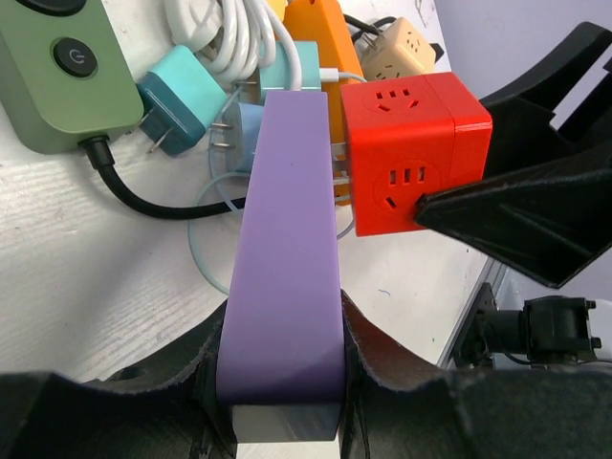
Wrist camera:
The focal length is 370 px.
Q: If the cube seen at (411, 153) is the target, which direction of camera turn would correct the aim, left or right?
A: Right.
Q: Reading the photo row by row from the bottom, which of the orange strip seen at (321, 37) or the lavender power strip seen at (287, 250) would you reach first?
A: The lavender power strip.
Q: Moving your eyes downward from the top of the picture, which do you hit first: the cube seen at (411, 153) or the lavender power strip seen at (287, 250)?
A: The cube.
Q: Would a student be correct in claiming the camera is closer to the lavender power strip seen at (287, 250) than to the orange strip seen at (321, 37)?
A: Yes.
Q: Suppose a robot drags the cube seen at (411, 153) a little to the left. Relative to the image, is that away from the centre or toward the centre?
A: Toward the centre.
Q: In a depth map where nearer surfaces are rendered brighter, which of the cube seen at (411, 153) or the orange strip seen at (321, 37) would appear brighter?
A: The cube.
